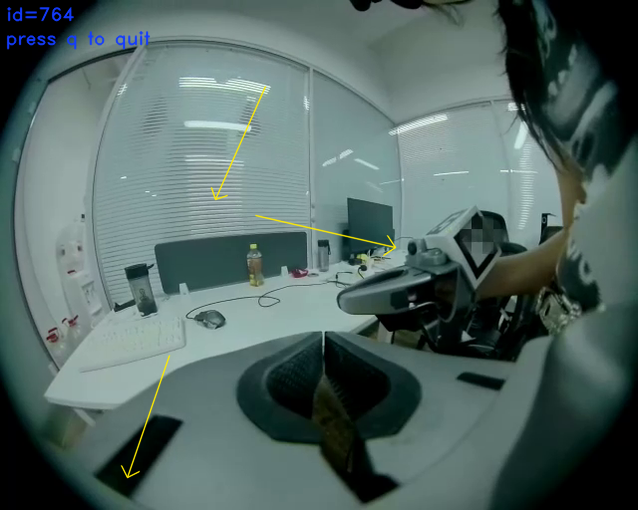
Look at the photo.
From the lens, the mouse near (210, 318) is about 38.0 cm away.
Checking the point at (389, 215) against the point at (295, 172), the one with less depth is the point at (295, 172).
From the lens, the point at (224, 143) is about 60.5 cm away.
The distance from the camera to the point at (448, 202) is 123.4 cm.
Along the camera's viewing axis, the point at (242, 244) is 72.2 cm out.
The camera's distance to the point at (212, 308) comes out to 48.9 cm.
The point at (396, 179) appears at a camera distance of 154.3 cm.
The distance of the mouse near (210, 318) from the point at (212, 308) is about 13.6 cm.
